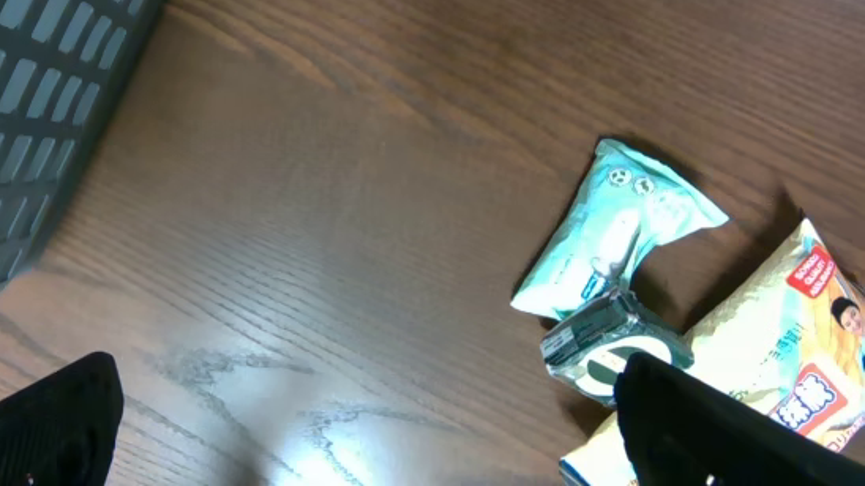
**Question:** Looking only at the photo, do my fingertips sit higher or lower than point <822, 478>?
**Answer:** In the photo, the fingertips appear higher than point <822, 478>.

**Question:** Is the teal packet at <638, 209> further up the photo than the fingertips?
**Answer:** Yes.

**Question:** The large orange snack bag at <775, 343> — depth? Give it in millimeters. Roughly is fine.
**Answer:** Measured from the camera, the large orange snack bag is 290 mm away.

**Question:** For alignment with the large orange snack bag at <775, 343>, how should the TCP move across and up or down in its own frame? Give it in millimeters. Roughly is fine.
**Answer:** The alignment correction needed for the large orange snack bag at <775, 343> in the gripper frame is 236 mm to the right and 127 mm down.

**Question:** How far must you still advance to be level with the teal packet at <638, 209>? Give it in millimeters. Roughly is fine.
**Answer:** The approach depth from the fingertips to the teal packet at <638, 209> is about 207 mm.

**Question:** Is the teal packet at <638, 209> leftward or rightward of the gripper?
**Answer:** Horizontally, the teal packet at <638, 209> is offset from the gripper to the right.

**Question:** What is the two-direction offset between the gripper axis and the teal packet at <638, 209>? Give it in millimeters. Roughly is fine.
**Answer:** To center the teal packet at <638, 209> on the tool axis, the gripper moves 168 mm to the right and 67 mm down.

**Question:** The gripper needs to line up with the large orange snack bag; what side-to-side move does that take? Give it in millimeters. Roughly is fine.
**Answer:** The off-center distance of the large orange snack bag from the gripper centerline is 236 mm to the right.

